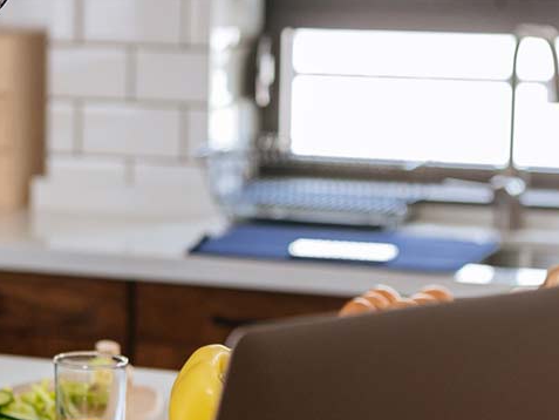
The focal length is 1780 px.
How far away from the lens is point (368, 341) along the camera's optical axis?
88cm

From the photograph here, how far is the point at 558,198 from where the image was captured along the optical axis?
382cm

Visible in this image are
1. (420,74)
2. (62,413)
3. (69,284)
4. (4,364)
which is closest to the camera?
(62,413)

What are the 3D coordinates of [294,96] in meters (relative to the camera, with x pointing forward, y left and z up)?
(4.05, -0.03, 0.25)

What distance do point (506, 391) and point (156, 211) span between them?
114 inches

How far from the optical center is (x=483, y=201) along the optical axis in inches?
152

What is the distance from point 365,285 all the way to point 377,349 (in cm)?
227

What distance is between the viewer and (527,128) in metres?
3.89

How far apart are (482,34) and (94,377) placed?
2482mm

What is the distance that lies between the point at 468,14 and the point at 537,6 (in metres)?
0.15

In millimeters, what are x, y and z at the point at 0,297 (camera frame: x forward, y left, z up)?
(3404, 536, -168)

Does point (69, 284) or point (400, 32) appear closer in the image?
point (69, 284)

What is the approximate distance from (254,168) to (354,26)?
391mm

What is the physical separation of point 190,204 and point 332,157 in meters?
0.36

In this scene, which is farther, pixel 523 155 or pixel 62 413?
pixel 523 155

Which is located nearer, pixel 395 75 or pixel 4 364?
pixel 4 364

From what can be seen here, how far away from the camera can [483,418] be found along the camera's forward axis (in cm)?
97

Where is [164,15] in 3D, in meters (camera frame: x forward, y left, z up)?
(3.77, 0.24, 0.41)

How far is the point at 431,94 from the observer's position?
13.0ft

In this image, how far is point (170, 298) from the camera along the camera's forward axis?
3.33 metres

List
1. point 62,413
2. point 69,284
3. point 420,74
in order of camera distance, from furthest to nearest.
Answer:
point 420,74 → point 69,284 → point 62,413

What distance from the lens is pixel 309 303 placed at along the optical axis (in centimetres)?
324

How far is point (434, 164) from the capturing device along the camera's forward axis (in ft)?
12.9
